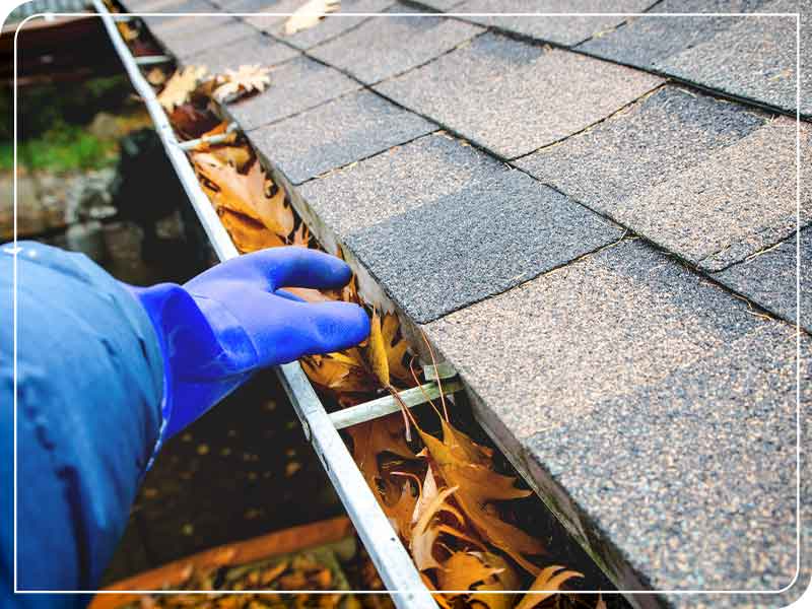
Operator: Give the depth of the blue rubber glove relative to the camera. I need it in m.
Robot: Its depth is about 0.912m.
Operator: The brown leaf near (480,494) — depth, in m?
Robot: 0.840m or so.
Operator: I want to know how far point (737,281) is from the camera. I need it in m.
Robot: 0.812m, roughly.
